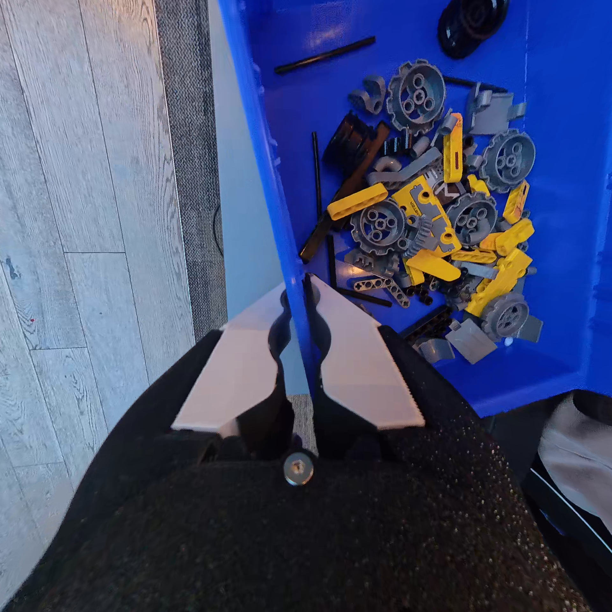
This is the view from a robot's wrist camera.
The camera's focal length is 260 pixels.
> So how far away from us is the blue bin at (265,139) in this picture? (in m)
0.084 metres, roughly.
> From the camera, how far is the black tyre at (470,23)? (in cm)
That's 14.6 centimetres.
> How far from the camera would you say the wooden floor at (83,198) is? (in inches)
Somewhere near 28.8 inches.
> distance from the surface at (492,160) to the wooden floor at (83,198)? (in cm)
96.7 centimetres or so.
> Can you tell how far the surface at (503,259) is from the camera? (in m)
About 0.199 metres from the camera.
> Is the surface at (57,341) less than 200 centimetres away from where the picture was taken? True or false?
True
